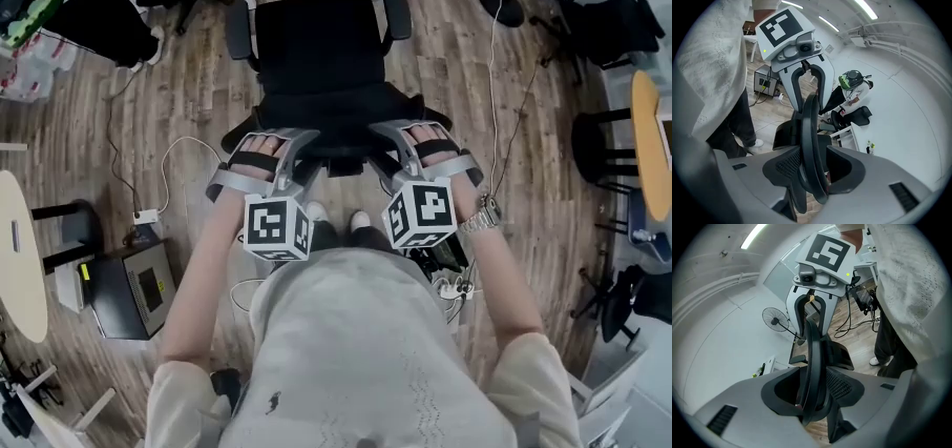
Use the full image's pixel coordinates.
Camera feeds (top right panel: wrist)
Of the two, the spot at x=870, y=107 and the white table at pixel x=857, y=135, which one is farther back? The spot at x=870, y=107
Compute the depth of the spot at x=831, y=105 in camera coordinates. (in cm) 174.4cm
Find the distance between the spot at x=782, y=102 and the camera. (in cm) 157.2cm
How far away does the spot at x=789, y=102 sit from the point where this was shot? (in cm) 171.2cm
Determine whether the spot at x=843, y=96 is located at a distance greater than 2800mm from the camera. No
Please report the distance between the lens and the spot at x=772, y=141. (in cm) 103.1cm
